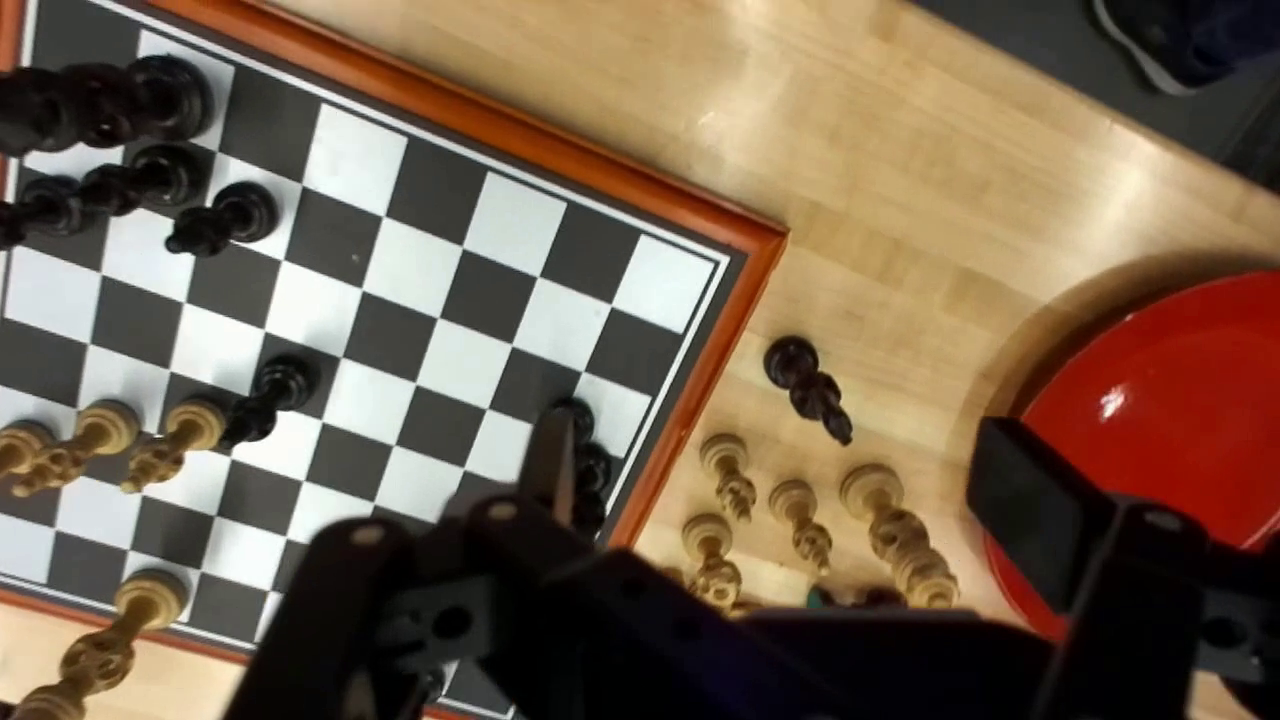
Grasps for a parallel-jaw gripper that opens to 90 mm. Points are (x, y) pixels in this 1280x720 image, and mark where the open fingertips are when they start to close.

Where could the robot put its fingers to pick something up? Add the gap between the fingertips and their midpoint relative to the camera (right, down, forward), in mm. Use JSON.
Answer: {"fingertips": [[234, 380], [282, 441]], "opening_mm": 36, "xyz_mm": [-180, 24, 345]}

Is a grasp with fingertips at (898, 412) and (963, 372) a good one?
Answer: No

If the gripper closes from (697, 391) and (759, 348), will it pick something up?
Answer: No

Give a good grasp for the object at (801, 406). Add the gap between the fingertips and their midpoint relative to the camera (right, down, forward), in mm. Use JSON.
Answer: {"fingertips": [[788, 423], [851, 381]], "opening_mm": 36, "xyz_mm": [86, 20, 354]}

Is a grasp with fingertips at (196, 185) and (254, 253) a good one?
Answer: Yes

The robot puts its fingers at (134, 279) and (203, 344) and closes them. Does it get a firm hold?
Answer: No

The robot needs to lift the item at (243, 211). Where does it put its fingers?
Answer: [[182, 266], [264, 188]]

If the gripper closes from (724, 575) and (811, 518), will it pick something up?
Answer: No

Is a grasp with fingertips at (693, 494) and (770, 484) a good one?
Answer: Yes

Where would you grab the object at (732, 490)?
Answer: [[673, 484], [787, 482]]

